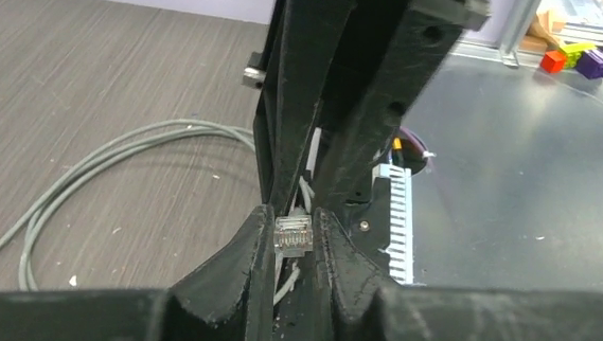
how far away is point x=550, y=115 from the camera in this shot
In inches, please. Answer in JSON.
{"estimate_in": 26.4}
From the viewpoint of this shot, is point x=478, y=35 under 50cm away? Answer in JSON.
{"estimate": false}
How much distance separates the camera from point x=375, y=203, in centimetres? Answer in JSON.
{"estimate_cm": 52.5}
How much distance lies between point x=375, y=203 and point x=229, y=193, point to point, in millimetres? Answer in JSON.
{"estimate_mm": 167}
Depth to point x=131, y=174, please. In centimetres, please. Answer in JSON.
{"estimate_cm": 53.0}
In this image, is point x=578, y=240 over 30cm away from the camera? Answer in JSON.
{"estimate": true}
